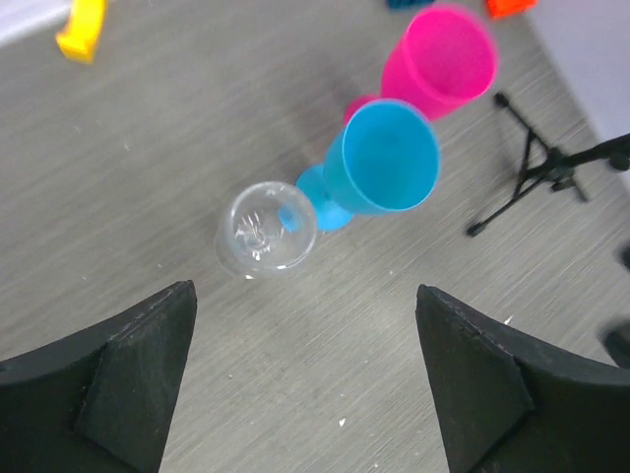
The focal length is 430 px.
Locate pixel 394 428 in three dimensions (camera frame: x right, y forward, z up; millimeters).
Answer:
(88, 471, -213)

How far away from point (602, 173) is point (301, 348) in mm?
486

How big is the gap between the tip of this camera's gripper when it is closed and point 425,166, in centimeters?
23.0

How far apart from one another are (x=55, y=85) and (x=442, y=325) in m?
0.452

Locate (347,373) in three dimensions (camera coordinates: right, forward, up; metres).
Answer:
(0.036, 0.464, -0.150)

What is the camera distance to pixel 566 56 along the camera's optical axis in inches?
23.64

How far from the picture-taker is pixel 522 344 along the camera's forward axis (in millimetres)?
89

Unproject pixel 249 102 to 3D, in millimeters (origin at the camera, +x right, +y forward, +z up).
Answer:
(-72, 467, 147)

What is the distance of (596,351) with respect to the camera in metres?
0.556

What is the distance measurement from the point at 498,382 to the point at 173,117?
17.01 inches

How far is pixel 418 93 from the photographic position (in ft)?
1.130

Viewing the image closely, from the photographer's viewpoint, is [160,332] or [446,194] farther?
[446,194]

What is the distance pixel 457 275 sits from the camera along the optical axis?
512mm

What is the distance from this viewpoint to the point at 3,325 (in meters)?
0.383

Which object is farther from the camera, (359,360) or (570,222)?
(570,222)

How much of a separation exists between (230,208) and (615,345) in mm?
214

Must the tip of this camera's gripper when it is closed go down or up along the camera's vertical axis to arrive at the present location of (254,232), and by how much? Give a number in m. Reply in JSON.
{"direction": "up", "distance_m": 0.022}

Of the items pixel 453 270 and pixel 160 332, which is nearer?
pixel 160 332

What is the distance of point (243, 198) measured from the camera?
0.279m

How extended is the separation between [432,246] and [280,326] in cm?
20.4

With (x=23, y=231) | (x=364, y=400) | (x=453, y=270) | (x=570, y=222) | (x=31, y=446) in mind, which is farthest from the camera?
(x=570, y=222)

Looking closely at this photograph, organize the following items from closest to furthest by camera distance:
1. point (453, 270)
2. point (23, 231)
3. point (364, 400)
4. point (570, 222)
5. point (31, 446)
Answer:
point (31, 446)
point (23, 231)
point (364, 400)
point (453, 270)
point (570, 222)

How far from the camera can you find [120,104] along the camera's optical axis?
431 millimetres

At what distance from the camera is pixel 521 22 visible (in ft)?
1.923

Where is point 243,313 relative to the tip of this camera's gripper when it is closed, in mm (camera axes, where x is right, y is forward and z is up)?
(-70, 292, -61)

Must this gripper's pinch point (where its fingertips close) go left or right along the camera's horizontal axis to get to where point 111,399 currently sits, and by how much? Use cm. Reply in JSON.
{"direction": "left", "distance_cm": 3.7}

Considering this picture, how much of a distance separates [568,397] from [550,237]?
56.4 centimetres
